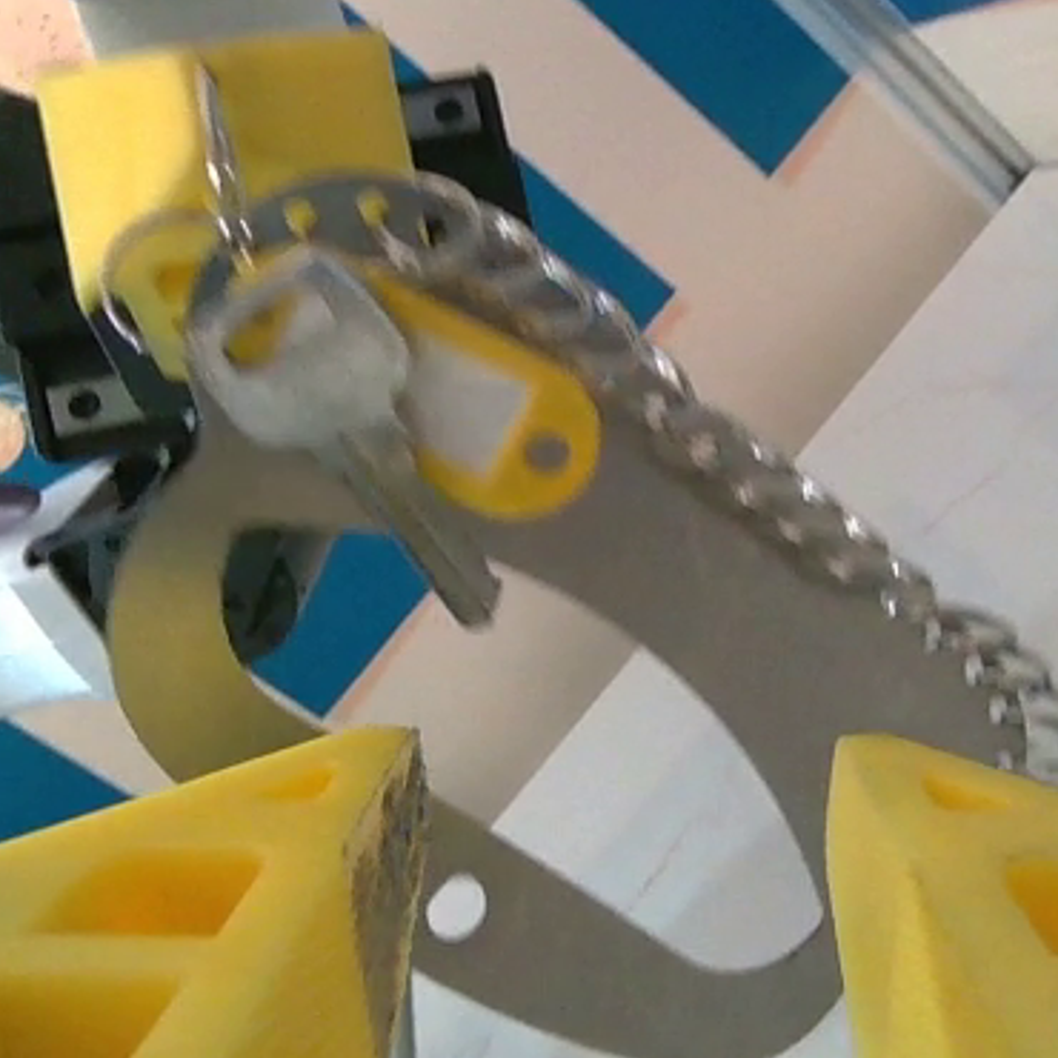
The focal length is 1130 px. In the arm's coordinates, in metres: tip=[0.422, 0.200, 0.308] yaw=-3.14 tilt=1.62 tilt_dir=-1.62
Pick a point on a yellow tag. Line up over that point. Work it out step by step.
Yellow tag: at (470, 416)
Going straight down, the gripper lands: below the picture
Offset right in the picture: about -0.003 m
Offset up in the picture: about 0.045 m
Picture right, in the arm's axes = (cos(yaw), sin(yaw)) = (cos(-3.14), sin(-3.14)) = (-1.000, -0.002)
Picture up, in the arm's axes = (-sin(yaw), cos(yaw)) = (0.002, -1.000)
Move = offset right * picture right + offset up * picture up = -0.003 * (-1.000, -0.002) + 0.045 * (0.002, -1.000) = (0.003, -0.045) m
New position = tip + move = (0.422, 0.200) + (0.003, -0.045) = (0.425, 0.155) m
Distance to move = sqrt(0.003^2 + (-0.045)^2) = 0.045 m
Lined up before moving (within 0.02 m)? 0.045 >= 0.02, so no
